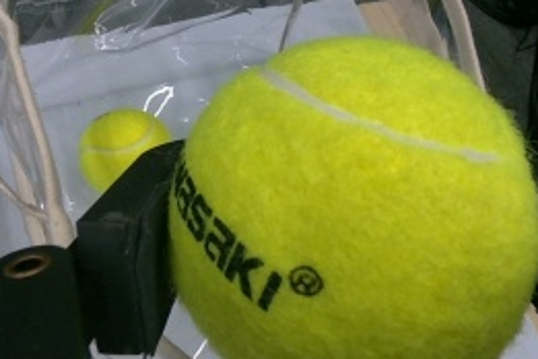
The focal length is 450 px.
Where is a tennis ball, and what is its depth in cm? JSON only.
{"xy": [124, 131], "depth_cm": 30.8}
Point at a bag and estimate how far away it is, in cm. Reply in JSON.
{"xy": [188, 40], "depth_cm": 42.2}
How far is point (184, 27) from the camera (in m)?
0.42
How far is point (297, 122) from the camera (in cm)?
6.6
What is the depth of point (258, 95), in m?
0.07
